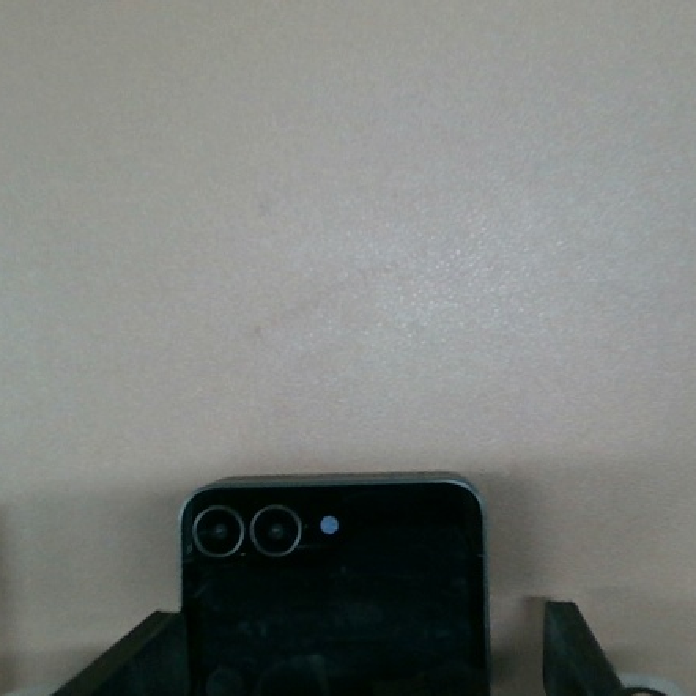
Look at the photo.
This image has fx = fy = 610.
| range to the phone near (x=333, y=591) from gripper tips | 1.2 in |
